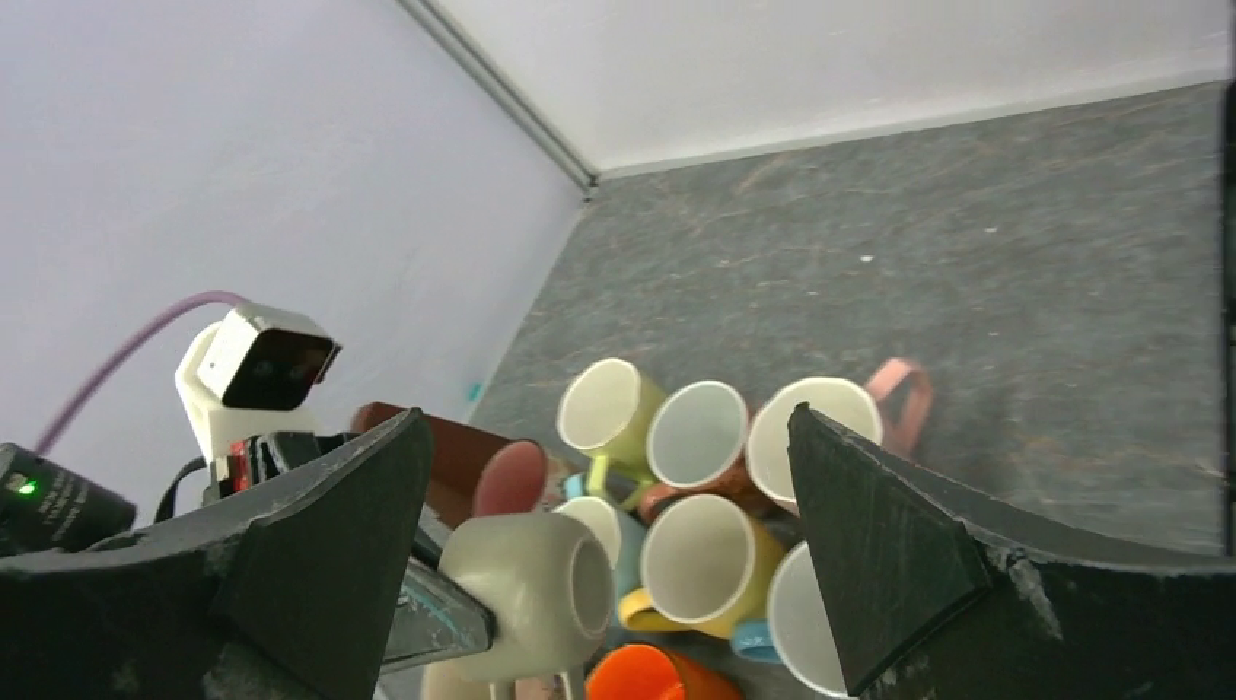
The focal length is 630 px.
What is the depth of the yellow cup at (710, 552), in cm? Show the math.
Actual span ≈ 7.9 cm
Opposite edges: (688, 625), (727, 499)
Span in pixels = sqrt((727 - 688)^2 + (625 - 499)^2) = 132 px
Distance from the camera = focal length * actual span / span in pixels = 630 * 7.9 / 132 = 37.7 cm
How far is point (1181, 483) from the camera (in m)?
0.34
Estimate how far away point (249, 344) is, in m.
0.26
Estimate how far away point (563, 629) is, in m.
0.23
